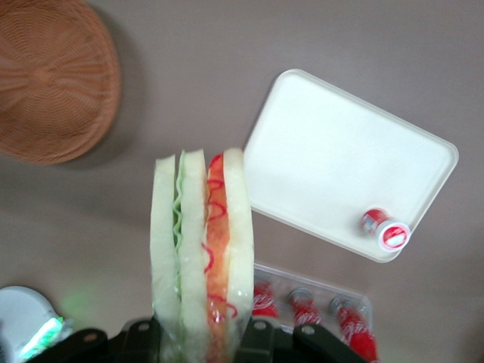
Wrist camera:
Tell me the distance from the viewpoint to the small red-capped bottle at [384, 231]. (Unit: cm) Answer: 51.4cm.
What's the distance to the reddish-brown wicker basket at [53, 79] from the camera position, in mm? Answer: 504mm.
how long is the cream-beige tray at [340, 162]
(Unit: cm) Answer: 37.8cm.
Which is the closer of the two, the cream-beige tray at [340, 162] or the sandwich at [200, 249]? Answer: The sandwich.
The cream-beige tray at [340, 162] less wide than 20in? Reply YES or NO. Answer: YES.
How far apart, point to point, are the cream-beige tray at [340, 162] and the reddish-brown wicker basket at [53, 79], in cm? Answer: 53.3cm.
